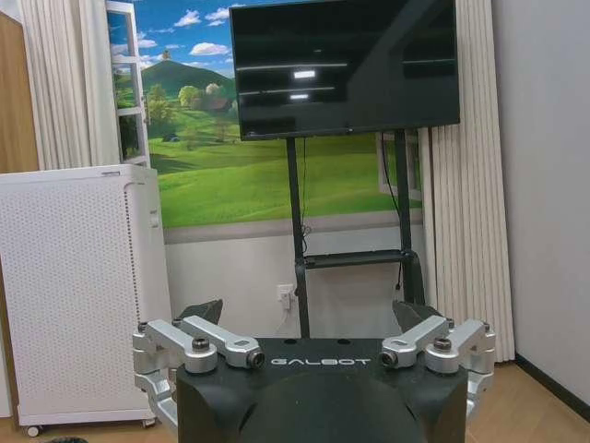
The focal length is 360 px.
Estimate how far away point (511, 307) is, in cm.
170.8
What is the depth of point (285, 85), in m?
1.560
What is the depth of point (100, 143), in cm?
171.8
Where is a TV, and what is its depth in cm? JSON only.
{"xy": [343, 67], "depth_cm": 155.6}
